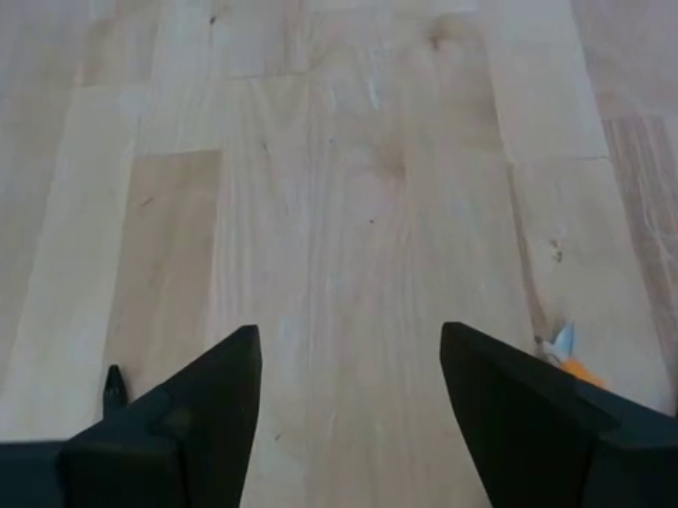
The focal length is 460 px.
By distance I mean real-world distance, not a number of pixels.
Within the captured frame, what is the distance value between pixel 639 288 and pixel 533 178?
0.064 meters

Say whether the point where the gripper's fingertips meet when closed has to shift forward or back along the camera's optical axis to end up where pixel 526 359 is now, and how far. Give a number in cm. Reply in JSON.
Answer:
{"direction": "back", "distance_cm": 2.4}

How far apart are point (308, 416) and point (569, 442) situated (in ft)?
0.450

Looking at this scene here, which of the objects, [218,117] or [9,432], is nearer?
[9,432]

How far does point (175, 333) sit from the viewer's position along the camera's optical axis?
202 millimetres

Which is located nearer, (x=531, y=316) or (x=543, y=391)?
(x=543, y=391)

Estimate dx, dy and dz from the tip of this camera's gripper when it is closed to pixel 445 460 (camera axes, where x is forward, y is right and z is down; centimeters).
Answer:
(6.9, 3.9, 6.0)

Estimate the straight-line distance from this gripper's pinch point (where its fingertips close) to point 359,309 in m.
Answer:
0.092

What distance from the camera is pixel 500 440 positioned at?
0.081 meters

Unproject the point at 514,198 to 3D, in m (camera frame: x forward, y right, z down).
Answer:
(0.216, 0.080, -0.026)

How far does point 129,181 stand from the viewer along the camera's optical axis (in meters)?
0.233

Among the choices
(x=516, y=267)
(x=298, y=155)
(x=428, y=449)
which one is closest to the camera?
(x=428, y=449)

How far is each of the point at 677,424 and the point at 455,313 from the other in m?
0.136

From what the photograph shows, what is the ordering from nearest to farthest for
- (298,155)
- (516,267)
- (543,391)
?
(543,391), (516,267), (298,155)

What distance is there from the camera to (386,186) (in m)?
0.222

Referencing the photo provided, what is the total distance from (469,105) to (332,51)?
0.264 feet

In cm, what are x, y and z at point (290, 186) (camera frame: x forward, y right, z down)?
(22.5, -2.4, -3.3)

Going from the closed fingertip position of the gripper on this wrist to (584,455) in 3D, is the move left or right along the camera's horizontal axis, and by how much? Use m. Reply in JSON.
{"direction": "right", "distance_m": 0.030}

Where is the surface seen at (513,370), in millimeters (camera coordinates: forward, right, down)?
(79, 29, 20)

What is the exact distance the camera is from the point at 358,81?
245mm

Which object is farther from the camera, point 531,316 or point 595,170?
point 595,170

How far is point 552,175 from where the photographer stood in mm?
219

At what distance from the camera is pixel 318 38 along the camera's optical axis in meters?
0.258

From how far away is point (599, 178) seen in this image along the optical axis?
21.7cm

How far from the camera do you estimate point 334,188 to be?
22.3 centimetres

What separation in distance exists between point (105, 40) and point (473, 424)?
0.296 meters

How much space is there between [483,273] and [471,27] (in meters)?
0.140
